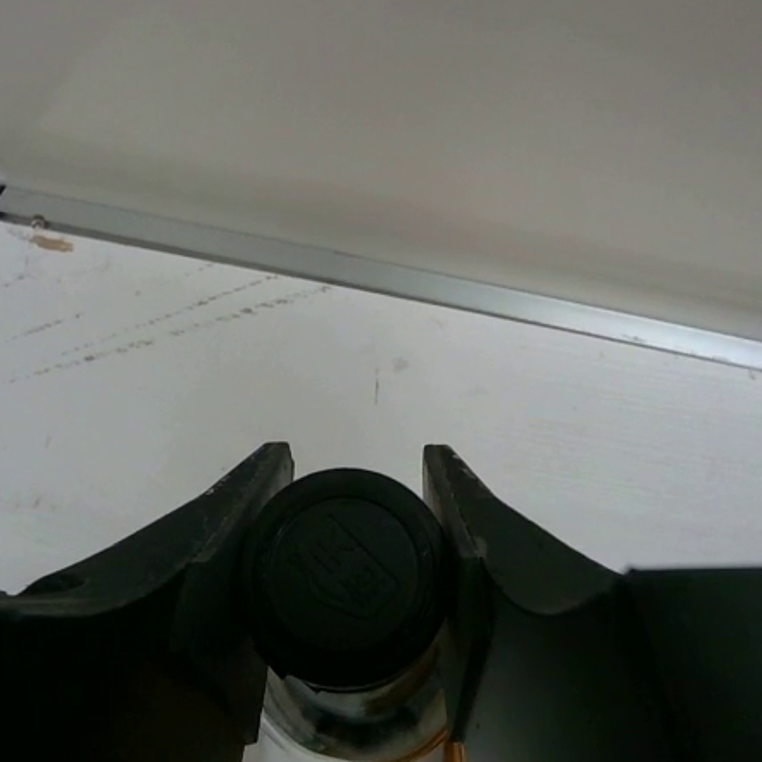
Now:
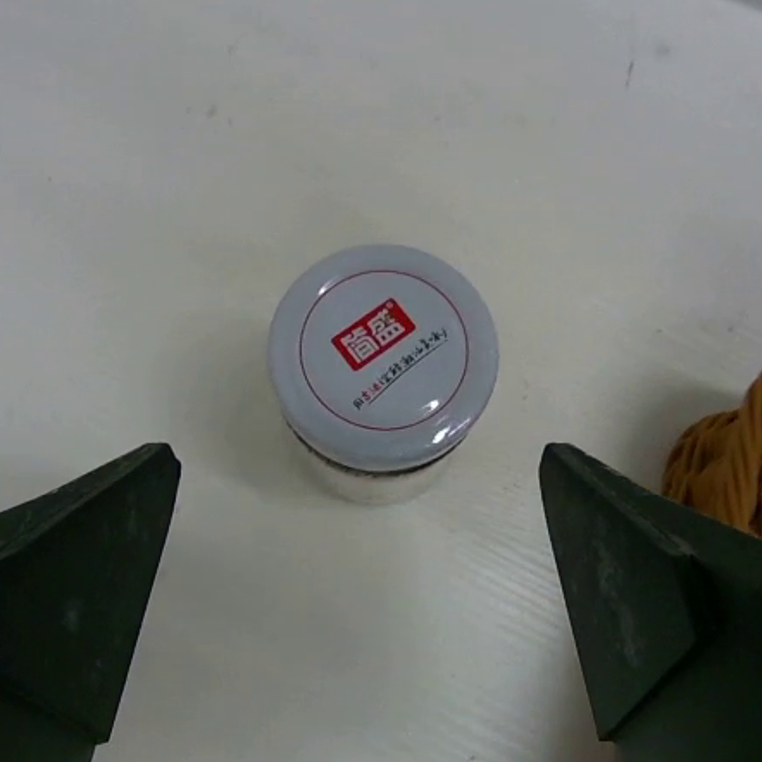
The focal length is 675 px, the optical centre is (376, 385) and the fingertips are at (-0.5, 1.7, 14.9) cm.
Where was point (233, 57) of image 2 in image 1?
[50, 447]
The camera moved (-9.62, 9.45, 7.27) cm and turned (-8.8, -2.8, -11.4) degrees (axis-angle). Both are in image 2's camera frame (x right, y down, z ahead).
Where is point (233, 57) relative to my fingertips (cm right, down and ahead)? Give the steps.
Match in image 1: (50, 447)
Lens distortion: small
Corrected for the turn = (50, 447) rotated by (8.8, 2.8, 11.4) degrees = (93, 282)
Shift in y = 282 - 57 = 225 px
Pixels from centre = 282 - 385 = -103 px
Depth = (focal length * move down - pixels from centre * move ahead) / shift = (675 * 9.45 - (-103) * 7.27) / 225 = (6378.75 - (-748.81)) / 225 = 7127.56 / 225 = 31.7 cm
Right of the camera ~ -6.8 cm
Down from the camera ~ -15.6 cm
From the fingertips = (right, down, depth) - fingertips = (-6.8, -15.6, 31.7) - (-0.5, 1.7, 14.9) = (-6.3, -17.3, 16.8) cm
Between the fingers? no
